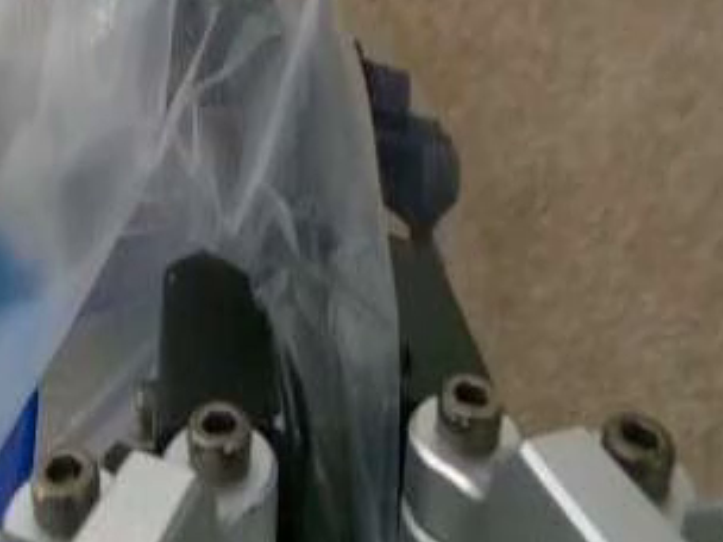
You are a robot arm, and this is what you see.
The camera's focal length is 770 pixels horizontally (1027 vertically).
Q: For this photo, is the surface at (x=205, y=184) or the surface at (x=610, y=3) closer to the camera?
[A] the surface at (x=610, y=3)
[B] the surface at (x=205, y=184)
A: B
